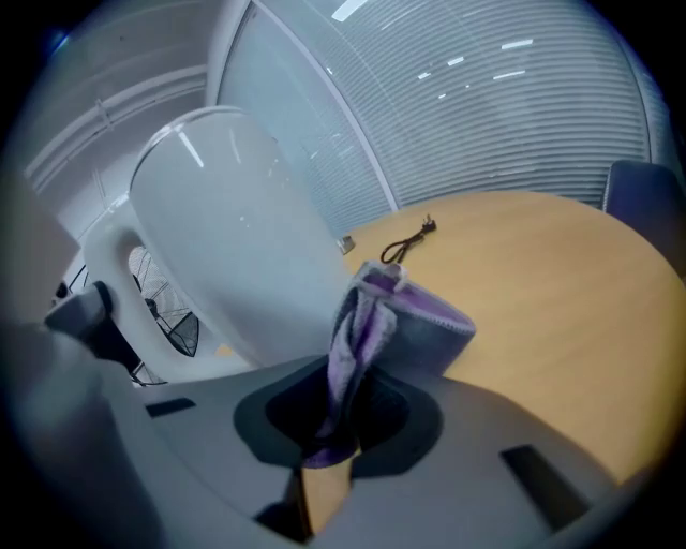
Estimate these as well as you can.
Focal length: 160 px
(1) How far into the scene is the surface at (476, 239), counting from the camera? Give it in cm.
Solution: 26.1 cm
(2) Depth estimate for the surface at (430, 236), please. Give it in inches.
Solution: 14.0 in
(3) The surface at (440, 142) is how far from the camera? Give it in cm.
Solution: 43.0 cm
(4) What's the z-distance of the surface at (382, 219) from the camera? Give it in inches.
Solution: 27.7 in
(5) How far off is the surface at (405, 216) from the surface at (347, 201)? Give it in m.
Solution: 0.399 m
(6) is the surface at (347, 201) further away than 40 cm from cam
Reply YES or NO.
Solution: YES
